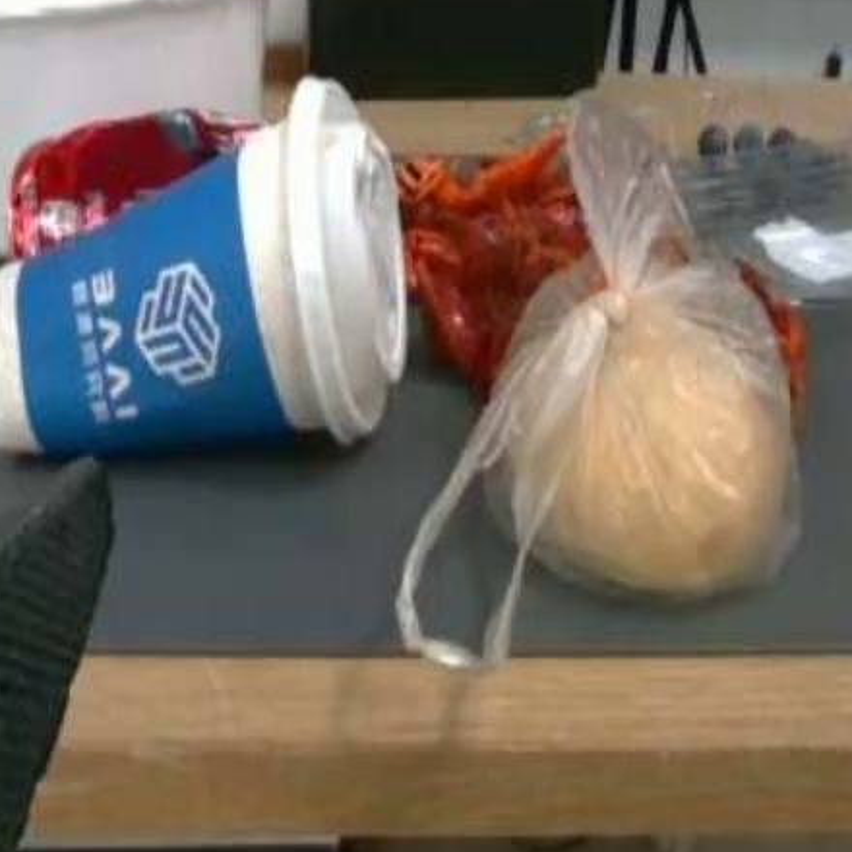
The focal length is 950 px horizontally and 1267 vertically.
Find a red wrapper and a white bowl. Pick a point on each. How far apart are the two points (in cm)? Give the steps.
Red wrapper: pixel (101, 173), depth ≈ 36.2 cm
White bowl: pixel (39, 66), depth ≈ 39.7 cm
Gap in the image plane ≈ 5.4 cm
Depth gap = 39.7 - 36.2 = 3.5 cm
Total distance = sqrt(gap in the image plane^2 + depth gap^2) = sqrt(5.4^2 + 3.5^2) = 6.4 cm
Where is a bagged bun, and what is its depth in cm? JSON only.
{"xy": [651, 444], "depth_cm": 24.8}
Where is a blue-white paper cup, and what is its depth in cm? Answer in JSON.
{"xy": [194, 289], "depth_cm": 28.0}
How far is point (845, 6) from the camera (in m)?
2.745
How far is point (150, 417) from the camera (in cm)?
29.2
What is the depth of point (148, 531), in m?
0.278
